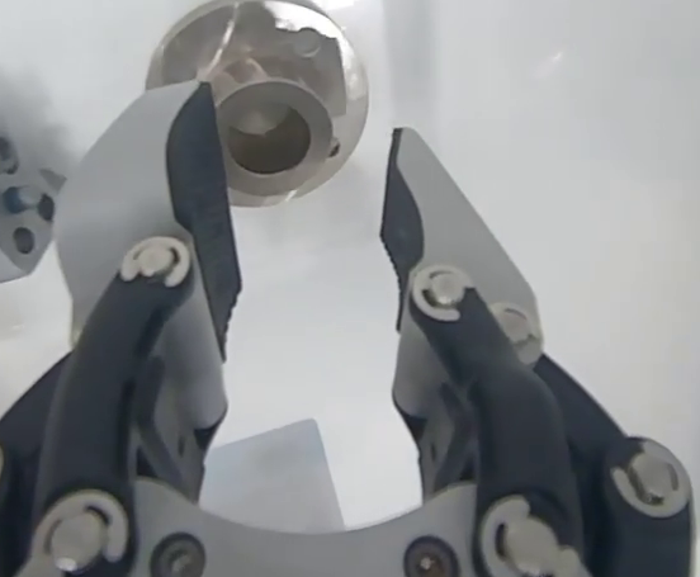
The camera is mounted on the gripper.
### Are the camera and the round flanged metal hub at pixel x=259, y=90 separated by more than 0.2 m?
No.

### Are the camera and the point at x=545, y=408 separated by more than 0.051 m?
Yes.

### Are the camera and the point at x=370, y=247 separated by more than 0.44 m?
No.

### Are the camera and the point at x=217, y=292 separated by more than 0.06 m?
Yes.

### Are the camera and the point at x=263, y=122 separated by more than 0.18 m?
No.

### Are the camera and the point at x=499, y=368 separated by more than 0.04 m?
Yes.

